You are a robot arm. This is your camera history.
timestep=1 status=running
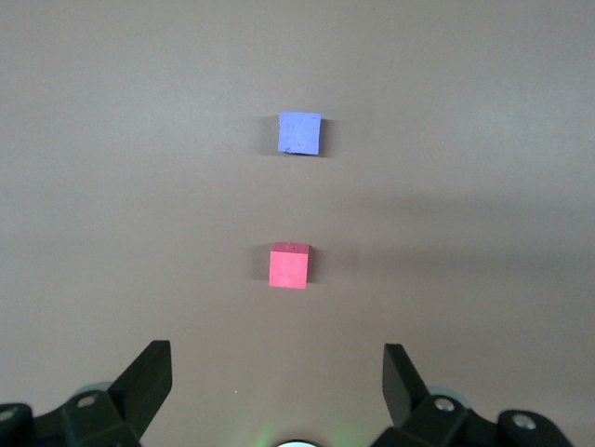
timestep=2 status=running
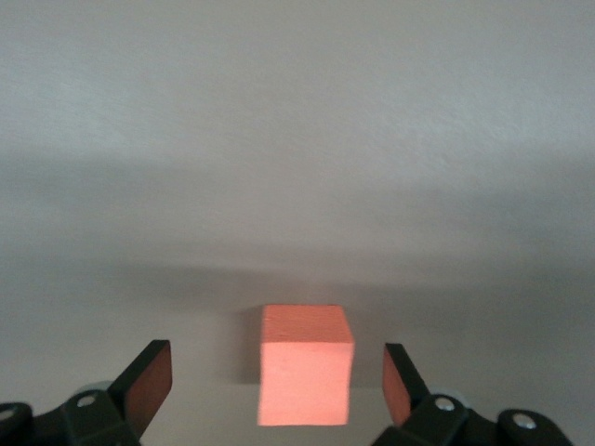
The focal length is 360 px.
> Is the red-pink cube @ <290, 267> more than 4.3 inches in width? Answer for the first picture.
no
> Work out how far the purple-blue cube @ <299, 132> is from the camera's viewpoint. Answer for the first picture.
Estimated at 21.0 inches.
